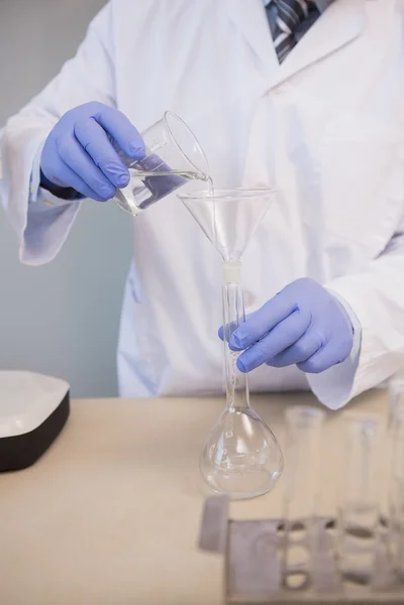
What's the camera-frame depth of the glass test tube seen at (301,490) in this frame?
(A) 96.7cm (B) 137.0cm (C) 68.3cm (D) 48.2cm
(C) 68.3cm
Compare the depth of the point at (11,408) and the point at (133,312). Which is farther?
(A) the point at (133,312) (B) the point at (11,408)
(A) the point at (133,312)
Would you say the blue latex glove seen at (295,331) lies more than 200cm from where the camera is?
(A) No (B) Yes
(A) No
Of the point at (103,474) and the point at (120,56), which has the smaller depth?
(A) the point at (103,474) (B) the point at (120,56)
(A) the point at (103,474)
